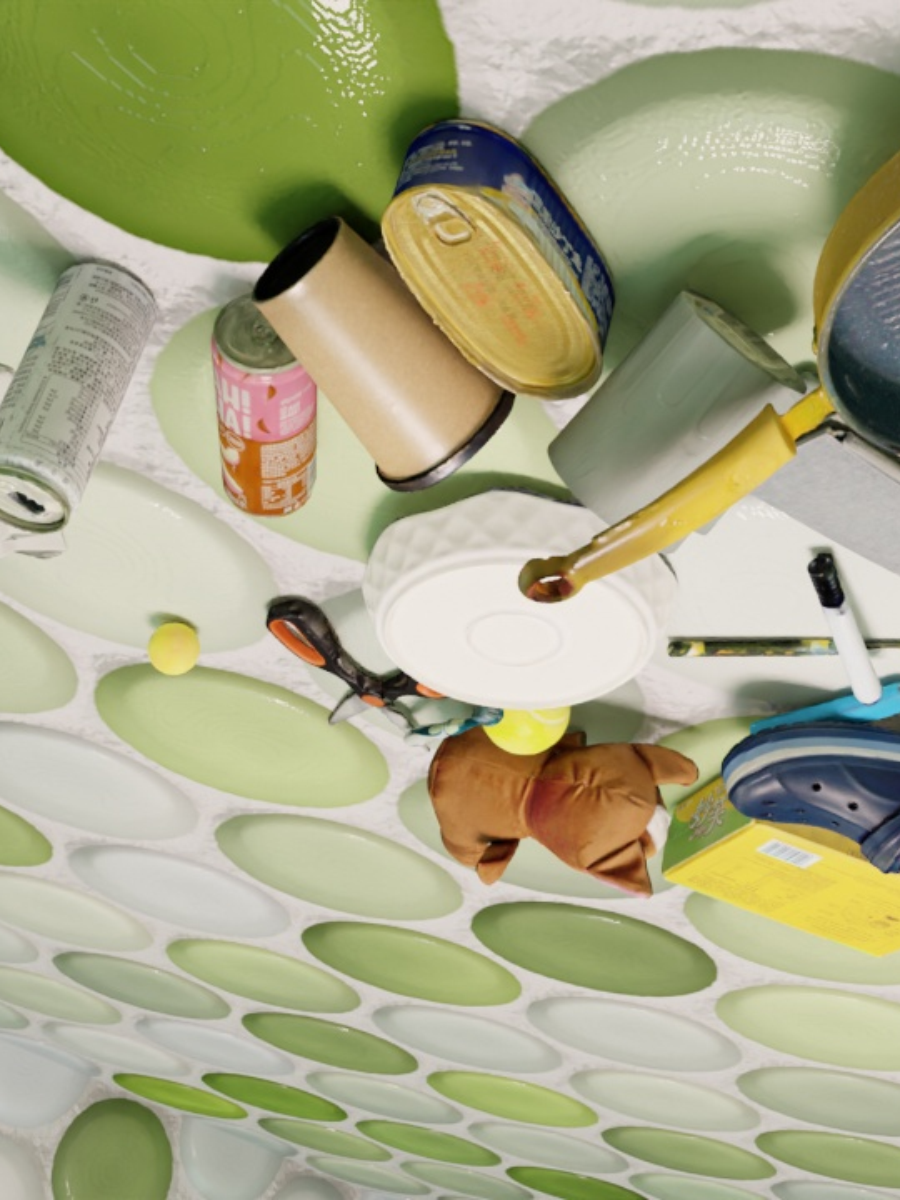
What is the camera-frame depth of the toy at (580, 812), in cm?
115.1
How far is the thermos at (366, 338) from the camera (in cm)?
79.1
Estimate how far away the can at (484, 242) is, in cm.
73.3
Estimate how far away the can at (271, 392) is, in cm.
87.4
